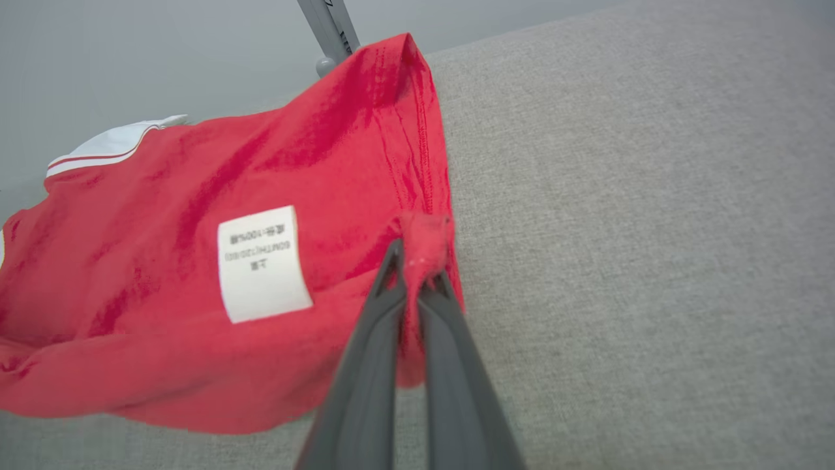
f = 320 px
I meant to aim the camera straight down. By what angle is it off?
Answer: 32 deg
